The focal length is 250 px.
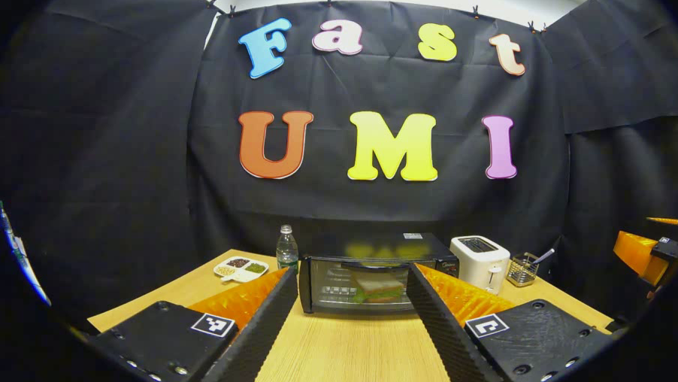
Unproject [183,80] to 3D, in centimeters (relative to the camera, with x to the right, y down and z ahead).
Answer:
(-66.9, -49.7, 75.1)

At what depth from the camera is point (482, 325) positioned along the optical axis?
0.215 feet

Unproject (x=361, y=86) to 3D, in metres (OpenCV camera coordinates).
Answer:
(0.083, -0.447, 0.830)

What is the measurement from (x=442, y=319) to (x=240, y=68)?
1.122m

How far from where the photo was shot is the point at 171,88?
70.8cm

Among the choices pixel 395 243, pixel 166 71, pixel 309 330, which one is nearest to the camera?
pixel 309 330

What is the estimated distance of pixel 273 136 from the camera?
0.856 m

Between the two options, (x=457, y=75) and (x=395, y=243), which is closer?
(x=395, y=243)

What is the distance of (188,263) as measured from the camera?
33.05 inches

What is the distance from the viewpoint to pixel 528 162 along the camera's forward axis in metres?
0.749

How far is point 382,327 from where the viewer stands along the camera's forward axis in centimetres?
42.7

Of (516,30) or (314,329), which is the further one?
(516,30)

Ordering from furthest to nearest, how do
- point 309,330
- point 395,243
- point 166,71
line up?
point 166,71, point 395,243, point 309,330

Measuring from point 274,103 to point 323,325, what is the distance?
2.797 ft

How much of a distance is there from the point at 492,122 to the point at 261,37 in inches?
42.93

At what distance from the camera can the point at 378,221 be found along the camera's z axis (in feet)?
2.680

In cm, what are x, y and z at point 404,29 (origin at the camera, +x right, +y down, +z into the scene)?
(27.9, -79.9, 80.2)

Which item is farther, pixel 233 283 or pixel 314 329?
pixel 233 283

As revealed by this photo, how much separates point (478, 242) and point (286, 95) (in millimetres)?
880

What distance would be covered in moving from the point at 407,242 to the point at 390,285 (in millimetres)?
130

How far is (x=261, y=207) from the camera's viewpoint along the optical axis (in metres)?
0.858

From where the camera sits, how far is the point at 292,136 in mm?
848

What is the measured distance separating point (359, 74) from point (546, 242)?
1127 millimetres
